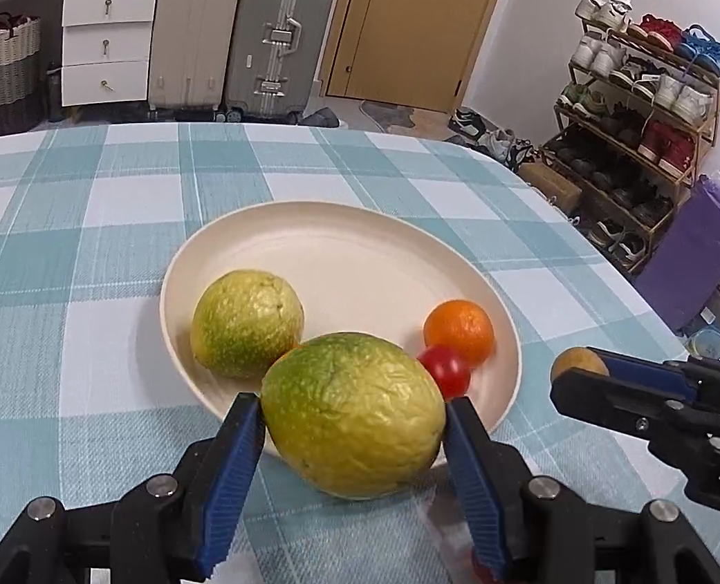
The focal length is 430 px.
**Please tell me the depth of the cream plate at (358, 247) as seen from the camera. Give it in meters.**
0.295

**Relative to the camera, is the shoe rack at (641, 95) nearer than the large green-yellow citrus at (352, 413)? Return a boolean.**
false

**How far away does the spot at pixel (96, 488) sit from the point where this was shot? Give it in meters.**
0.136

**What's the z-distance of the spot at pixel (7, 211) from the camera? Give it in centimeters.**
23.6

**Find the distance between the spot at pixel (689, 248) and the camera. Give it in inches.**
45.1

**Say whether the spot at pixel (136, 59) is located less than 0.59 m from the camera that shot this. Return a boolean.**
false

